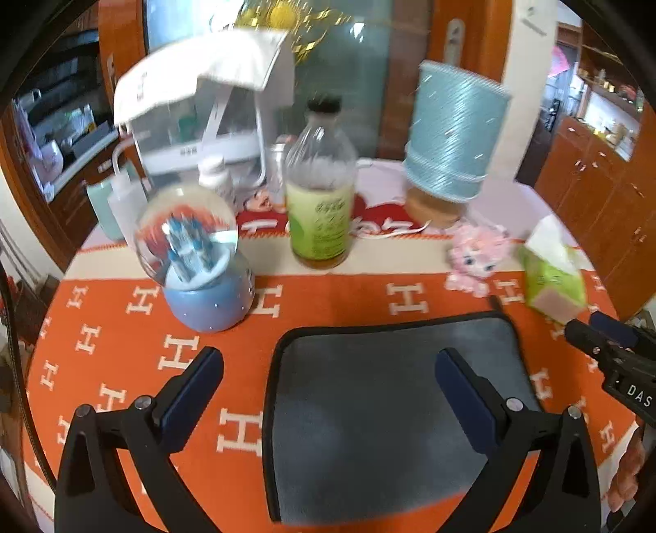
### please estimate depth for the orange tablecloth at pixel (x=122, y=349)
0.229 metres

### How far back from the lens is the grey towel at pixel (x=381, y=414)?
0.199 metres

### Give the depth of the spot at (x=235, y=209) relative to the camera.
0.370 metres

